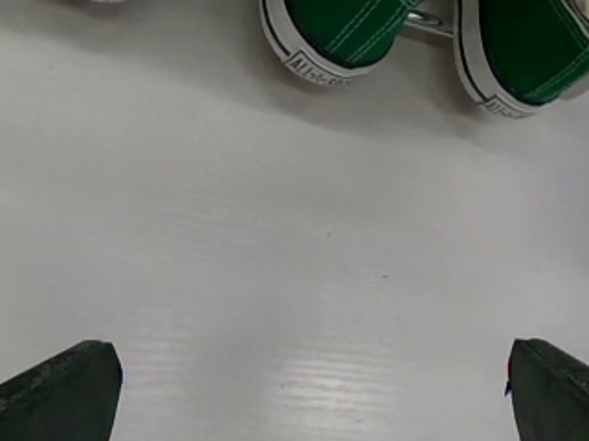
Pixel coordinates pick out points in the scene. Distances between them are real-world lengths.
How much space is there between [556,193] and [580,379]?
0.376 meters

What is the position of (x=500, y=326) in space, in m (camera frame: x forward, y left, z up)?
(0.410, -0.120, -0.062)

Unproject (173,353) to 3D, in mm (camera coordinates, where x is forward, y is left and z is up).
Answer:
(322, 54, -60)

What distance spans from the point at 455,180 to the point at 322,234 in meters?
0.101

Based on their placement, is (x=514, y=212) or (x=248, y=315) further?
(x=514, y=212)

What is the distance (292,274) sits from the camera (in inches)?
14.17

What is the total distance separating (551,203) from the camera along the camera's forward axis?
0.457 metres

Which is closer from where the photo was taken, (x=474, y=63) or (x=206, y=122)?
(x=206, y=122)

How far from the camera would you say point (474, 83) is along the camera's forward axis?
40.6cm

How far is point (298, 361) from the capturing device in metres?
0.347

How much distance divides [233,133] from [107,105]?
6.2cm

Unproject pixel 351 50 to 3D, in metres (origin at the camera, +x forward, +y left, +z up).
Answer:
(0.337, -0.027, 0.078)

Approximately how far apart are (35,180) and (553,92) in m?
0.266

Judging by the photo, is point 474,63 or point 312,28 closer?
point 312,28

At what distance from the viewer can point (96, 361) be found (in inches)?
5.50

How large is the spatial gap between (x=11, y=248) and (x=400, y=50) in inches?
9.84

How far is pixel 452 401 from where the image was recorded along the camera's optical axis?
14.96 inches

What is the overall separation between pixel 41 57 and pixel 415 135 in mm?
205

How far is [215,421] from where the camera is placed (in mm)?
321

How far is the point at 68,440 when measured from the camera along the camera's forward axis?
0.124 metres

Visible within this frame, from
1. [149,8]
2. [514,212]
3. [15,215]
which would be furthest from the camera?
[514,212]

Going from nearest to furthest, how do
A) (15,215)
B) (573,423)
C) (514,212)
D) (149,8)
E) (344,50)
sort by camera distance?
(573,423), (15,215), (344,50), (149,8), (514,212)

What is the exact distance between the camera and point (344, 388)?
0.354 m
